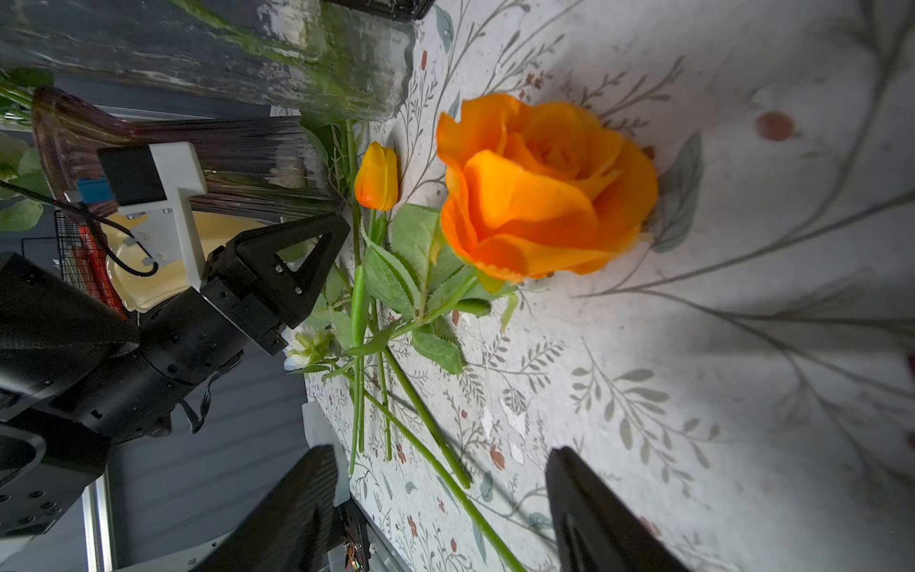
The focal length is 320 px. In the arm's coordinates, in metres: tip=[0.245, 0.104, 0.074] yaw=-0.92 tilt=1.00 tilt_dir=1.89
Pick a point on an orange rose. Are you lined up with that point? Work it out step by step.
Orange rose: at (548, 207)
Where the gripper would land if lowered straight down: (586, 392)
Offset right in the picture ≈ 0.011 m, ignoring height (the point only appears left of the landing spot because of the viewpoint)
Offset up in the picture ≈ 0.070 m
Picture right, in the arm's axes = (cos(yaw), sin(yaw)) = (cos(-0.92), sin(-0.92)) = (0.606, -0.796)
Picture up, in the arm's axes = (-sin(yaw), cos(yaw)) = (0.796, 0.606)
Move = offset right × picture right + offset up × picture up = 0.011 × (0.606, -0.796) + 0.070 × (0.796, 0.606) = (0.062, 0.034) m
Target = tip + move = (0.245, 0.104) + (0.062, 0.034) = (0.307, 0.138) m
Distance to move = √(0.062² + 0.034²) = 0.071 m
Lined up (within 0.02 m)? 0.071 ≥ 0.02, so no
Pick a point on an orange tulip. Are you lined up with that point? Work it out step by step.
Orange tulip: at (376, 177)
Where the gripper would land if lowered straight down: (586, 392)
Offset right in the picture ≈ -0.163 m
Offset up in the picture ≈ 0.093 m
Picture right, in the arm's axes = (cos(yaw), sin(yaw)) = (cos(-0.92), sin(-0.92)) = (0.606, -0.796)
Picture up, in the arm's axes = (-sin(yaw), cos(yaw)) = (0.796, 0.606)
Move = offset right × picture right + offset up × picture up = -0.163 × (0.606, -0.796) + 0.093 × (0.796, 0.606) = (-0.025, 0.186) m
Target = tip + move = (0.245, 0.104) + (-0.025, 0.186) = (0.220, 0.290) m
Distance to move = √((-0.025)² + 0.186²) = 0.188 m
Lined up (within 0.02 m)? 0.188 ≥ 0.02, so no
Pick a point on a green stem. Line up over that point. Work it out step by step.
Green stem: at (481, 525)
Where the gripper would land if lowered straight down: (586, 392)
Offset right in the picture ≈ -0.056 m
Offset up in the picture ≈ -0.106 m
Picture right, in the arm's axes = (cos(yaw), sin(yaw)) = (cos(-0.92), sin(-0.92)) = (0.606, -0.796)
Picture up, in the arm's axes = (-sin(yaw), cos(yaw)) = (0.796, 0.606)
Move = offset right × picture right + offset up × picture up = -0.056 × (0.606, -0.796) + (-0.106) × (0.796, 0.606) = (-0.118, -0.020) m
Target = tip + move = (0.245, 0.104) + (-0.118, -0.020) = (0.127, 0.084) m
Distance to move = √((-0.118)² + (-0.020)²) = 0.120 m
Already lined up (within 0.02 m)? 0.120 ≥ 0.02, so no
